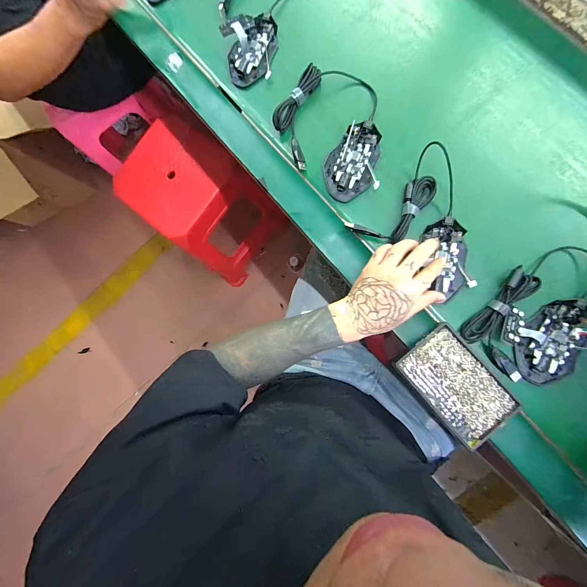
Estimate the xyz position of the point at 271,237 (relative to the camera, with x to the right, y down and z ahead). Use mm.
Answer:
(-92, -238, 1184)

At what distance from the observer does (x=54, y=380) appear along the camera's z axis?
1.350m

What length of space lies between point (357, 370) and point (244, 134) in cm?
45.4

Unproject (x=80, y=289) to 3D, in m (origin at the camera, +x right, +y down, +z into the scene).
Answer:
(-1.280, -0.027, 1.687)

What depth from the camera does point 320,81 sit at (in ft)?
1.476

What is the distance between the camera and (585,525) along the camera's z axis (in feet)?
1.137

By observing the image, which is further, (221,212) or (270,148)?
(221,212)

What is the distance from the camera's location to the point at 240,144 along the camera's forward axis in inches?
18.06

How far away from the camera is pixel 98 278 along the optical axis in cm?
171.4

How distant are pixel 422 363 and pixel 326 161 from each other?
0.327m

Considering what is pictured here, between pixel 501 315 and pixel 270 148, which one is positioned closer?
pixel 501 315

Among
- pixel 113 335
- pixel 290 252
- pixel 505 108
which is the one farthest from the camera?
pixel 113 335

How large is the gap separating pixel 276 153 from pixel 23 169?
4.360 feet

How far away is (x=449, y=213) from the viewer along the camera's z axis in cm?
39.3

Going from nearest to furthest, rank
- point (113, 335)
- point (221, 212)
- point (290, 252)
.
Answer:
1. point (221, 212)
2. point (290, 252)
3. point (113, 335)

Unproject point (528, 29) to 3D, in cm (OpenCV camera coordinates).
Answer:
(33.8, -38.0, 40.3)

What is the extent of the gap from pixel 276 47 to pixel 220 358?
1.659 feet

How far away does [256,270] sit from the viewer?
4.095ft

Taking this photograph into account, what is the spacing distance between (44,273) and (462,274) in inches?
89.79

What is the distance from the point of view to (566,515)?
354 mm

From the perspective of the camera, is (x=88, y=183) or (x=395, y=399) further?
(x=88, y=183)

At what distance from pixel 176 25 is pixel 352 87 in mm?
341

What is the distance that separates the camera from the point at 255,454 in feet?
0.695
